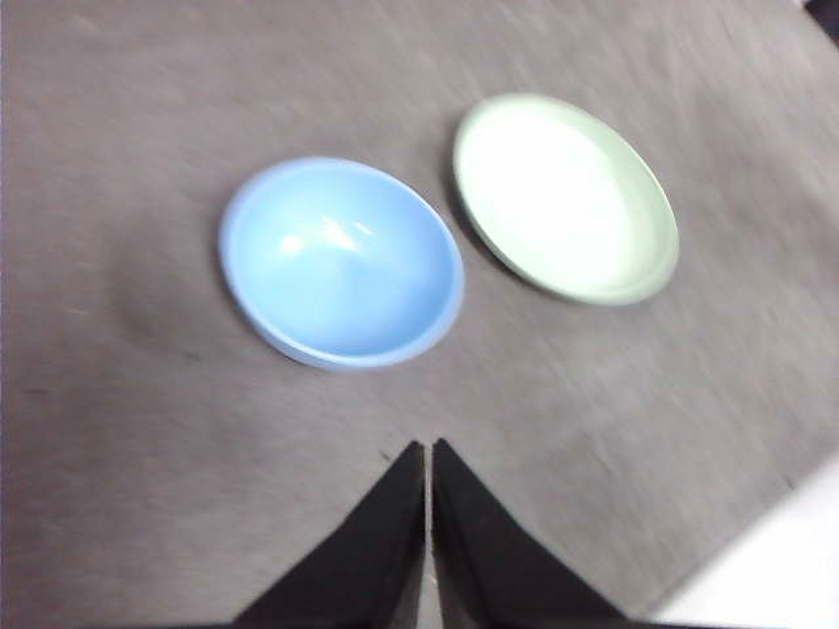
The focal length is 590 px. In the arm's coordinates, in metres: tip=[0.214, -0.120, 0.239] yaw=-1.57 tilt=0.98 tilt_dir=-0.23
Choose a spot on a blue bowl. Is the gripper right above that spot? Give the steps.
Blue bowl: pixel (342, 265)
Spot straight below the gripper: (294, 607)
Offset right in the image ≈ 0.004 m
Offset up in the image ≈ 0.198 m
Image right, in the arm's axes = (cos(yaw), sin(yaw)) = (cos(-1.57), sin(-1.57)) = (0.001, -1.000)
Image up, in the arm's axes = (-sin(yaw), cos(yaw)) = (1.000, 0.001)
Move = offset right × image right + offset up × image up = 0.004 × (0.001, -1.000) + 0.198 × (1.000, 0.001) = (0.198, -0.004) m
New position = tip + move = (0.214, -0.120) + (0.198, -0.004) = (0.412, -0.124) m
Distance to move = √(0.198² + (-0.004)²) = 0.198 m
Lined up (within 0.02 m)? 0.198 ≥ 0.02, so no
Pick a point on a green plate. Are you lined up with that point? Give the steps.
Green plate: pixel (566, 203)
Spot straight below the gripper: (294, 607)
Offset right in the image ≈ 0.187 m
Offset up in the image ≈ 0.311 m
Image right, in the arm's axes = (cos(yaw), sin(yaw)) = (cos(-1.57), sin(-1.57)) = (0.001, -1.000)
Image up, in the arm's axes = (-sin(yaw), cos(yaw)) = (1.000, 0.001)
Move = offset right × image right + offset up × image up = 0.187 × (0.001, -1.000) + 0.311 × (1.000, 0.001) = (0.311, -0.187) m
New position = tip + move = (0.214, -0.120) + (0.311, -0.187) = (0.525, -0.307) m
Distance to move = √(0.311² + (-0.187)²) = 0.363 m
Lined up (within 0.02 m)? 0.363 ≥ 0.02, so no
